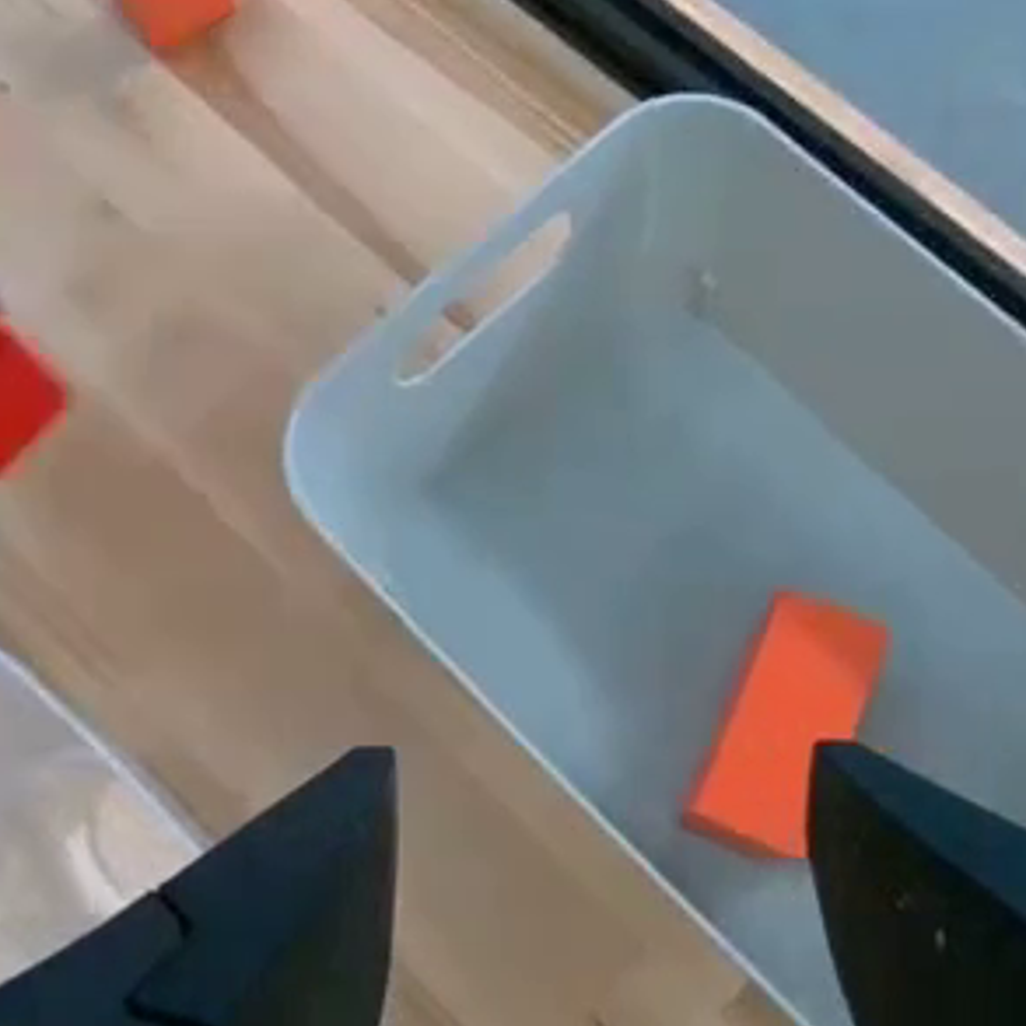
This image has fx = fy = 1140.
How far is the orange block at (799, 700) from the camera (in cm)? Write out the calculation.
Actual size ≈ 6.3 cm
Edges: (740, 845), (837, 608)
Apparent size = √((837 − 740)² + (845 − 608)²) = 256 px
Distance = focal length × actual size / apparent size = 1140 × 6.3 / 256 = 28.1 cm
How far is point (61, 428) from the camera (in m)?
0.33
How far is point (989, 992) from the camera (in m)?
0.07
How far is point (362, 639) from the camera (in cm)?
30.9
